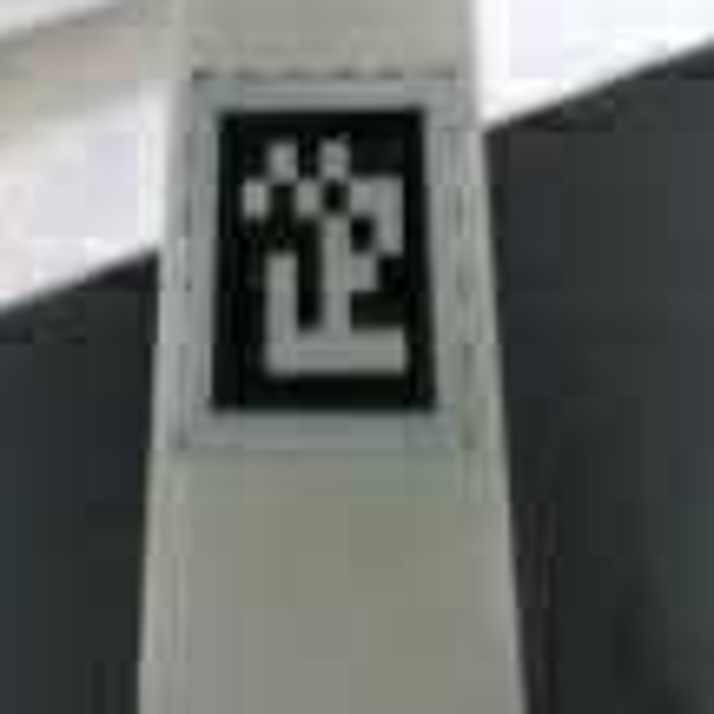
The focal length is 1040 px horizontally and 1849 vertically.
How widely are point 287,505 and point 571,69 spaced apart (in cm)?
14.2

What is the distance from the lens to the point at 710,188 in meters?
0.271

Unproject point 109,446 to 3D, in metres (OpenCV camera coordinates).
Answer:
(-0.065, 0.013, 0.271)

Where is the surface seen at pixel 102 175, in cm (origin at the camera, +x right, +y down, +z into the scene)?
(-5.1, -2.0, 20.6)

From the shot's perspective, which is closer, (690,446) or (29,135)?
(29,135)

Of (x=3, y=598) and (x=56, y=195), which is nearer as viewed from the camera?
(x=56, y=195)

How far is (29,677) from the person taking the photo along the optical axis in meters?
0.297

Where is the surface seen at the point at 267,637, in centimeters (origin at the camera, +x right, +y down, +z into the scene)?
(-0.7, 1.3, 8.2)

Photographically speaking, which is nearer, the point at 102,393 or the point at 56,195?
the point at 56,195

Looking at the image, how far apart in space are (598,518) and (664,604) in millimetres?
34

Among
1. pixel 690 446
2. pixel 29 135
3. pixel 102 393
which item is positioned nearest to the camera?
pixel 29 135

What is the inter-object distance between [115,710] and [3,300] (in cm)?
11.6

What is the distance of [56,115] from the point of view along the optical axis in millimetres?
203

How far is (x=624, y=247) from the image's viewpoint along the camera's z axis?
0.273 m

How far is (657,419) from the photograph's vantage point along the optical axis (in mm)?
297

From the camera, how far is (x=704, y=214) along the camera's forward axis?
0.273 meters

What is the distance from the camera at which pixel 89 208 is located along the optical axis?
208 mm

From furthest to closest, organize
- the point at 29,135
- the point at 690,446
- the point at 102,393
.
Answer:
the point at 690,446, the point at 102,393, the point at 29,135

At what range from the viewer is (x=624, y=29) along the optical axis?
212mm

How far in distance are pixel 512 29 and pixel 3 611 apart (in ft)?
0.554

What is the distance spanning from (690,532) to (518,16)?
0.465ft

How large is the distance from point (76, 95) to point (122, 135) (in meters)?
0.010

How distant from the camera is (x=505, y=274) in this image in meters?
0.271
